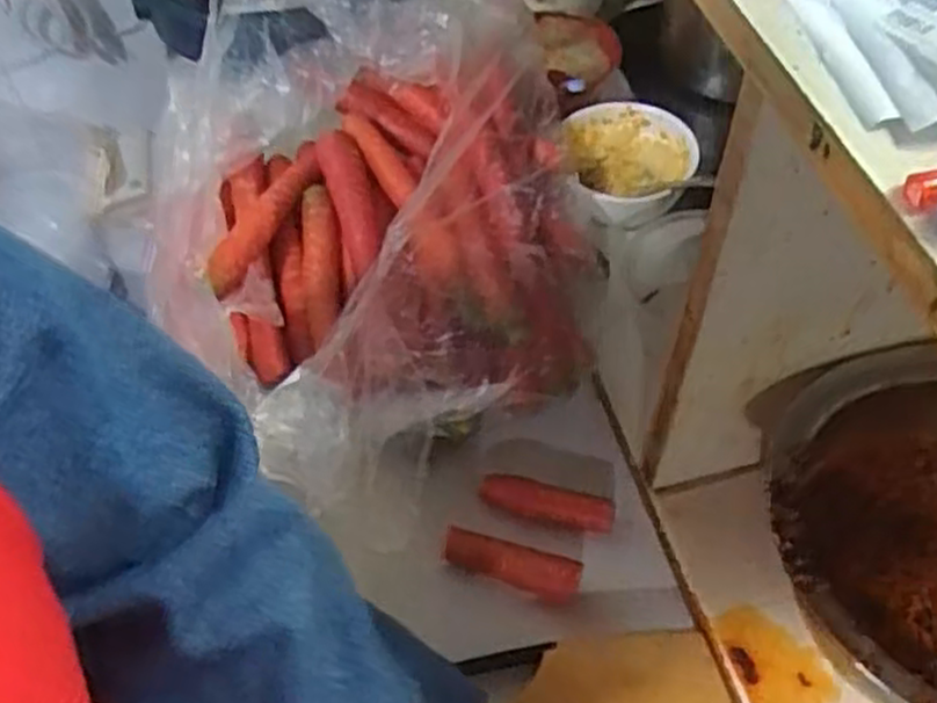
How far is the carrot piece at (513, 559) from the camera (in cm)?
55.2
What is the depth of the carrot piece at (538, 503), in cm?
57.8
